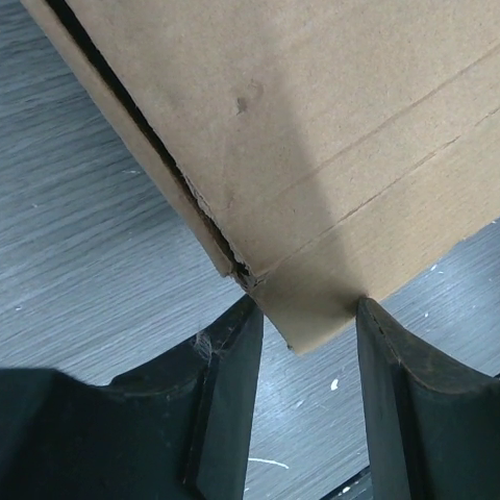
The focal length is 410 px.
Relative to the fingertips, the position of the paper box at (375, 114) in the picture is higher.
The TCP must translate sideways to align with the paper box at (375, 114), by 2 cm to the right.
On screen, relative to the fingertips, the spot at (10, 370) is lower.
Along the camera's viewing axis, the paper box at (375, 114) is 11 cm out.
